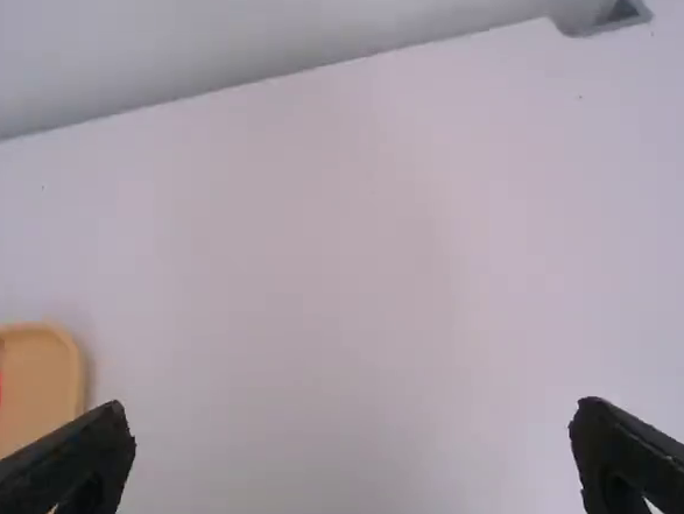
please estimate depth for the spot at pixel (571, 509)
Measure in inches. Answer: 6.9
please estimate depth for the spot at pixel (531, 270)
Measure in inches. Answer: 9.0
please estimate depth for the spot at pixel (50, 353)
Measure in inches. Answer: 9.0
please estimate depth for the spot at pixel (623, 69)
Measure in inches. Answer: 11.7
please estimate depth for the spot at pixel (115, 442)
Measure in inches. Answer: 3.5
